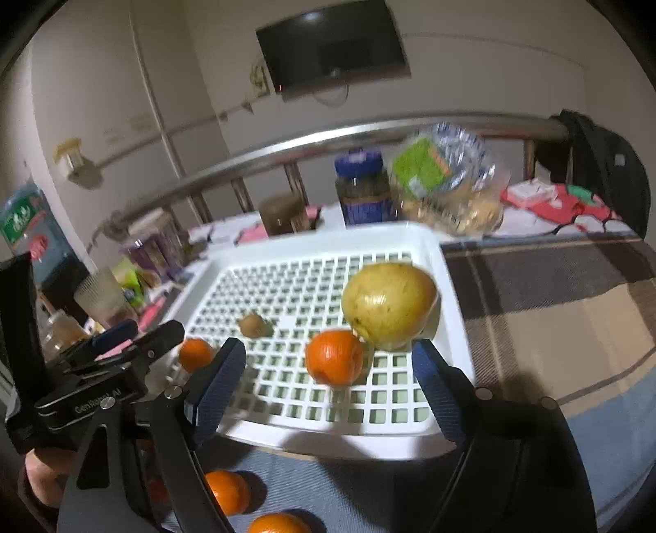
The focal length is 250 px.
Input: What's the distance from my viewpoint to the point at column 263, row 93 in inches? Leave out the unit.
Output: 48.3
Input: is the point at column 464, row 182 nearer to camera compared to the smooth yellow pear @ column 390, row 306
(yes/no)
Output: No
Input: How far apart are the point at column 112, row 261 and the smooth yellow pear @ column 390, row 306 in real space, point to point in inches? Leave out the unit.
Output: 42.6
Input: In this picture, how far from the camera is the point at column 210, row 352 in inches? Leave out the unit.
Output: 8.5
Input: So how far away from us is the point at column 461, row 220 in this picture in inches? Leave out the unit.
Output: 11.7
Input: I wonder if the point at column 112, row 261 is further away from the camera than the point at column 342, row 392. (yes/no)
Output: Yes
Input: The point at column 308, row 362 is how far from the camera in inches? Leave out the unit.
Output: 6.6
